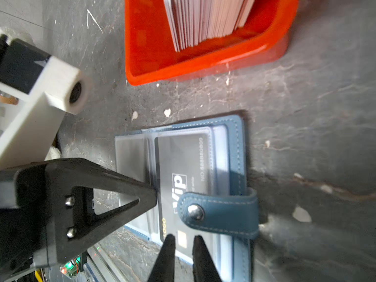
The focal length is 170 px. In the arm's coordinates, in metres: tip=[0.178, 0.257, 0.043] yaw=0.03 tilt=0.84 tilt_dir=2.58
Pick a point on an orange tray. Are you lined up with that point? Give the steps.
Orange tray: at (201, 66)
Where the gripper would land, going straight down: (214, 221)
Error right in the picture ≈ 0.020 m (as if seen from straight overhead; perspective puts the point's pixel left of the landing spot)
Error up in the picture ≈ 0.084 m
Picture right, in the arm's axes = (cos(yaw), sin(yaw)) = (cos(0.03), sin(0.03)) = (1.000, 0.030)
Picture up, in the arm's axes = (-sin(yaw), cos(yaw)) = (-0.030, 1.000)
Move = error right × picture right + error up × picture up = 0.020 × (1.000, 0.030) + 0.084 × (-0.030, 1.000) = (0.017, 0.085) m
Goal = tip + move = (0.178, 0.257) + (0.017, 0.085) = (0.195, 0.342) m
Length of the move = √(0.017² + 0.085²) = 0.087 m
Lined up (within 0.02 m)? 0.087 ≥ 0.02, so no
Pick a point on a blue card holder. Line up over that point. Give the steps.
Blue card holder: at (237, 153)
Where the gripper would land, going straight down: (214, 221)
Error right in the picture ≈ 0.021 m
Error up in the picture ≈ 0.047 m
Picture right, in the arm's axes = (cos(yaw), sin(yaw)) = (cos(0.03), sin(0.03)) = (1.000, 0.030)
Picture up, in the arm's axes = (-sin(yaw), cos(yaw)) = (-0.030, 1.000)
Move = error right × picture right + error up × picture up = 0.021 × (1.000, 0.030) + 0.047 × (-0.030, 1.000) = (0.020, 0.048) m
Goal = tip + move = (0.178, 0.257) + (0.020, 0.048) = (0.198, 0.305) m
Length of the move = √(0.020² + 0.048²) = 0.052 m
Lined up before moving (within 0.02 m)? 0.052 ≥ 0.02, so no
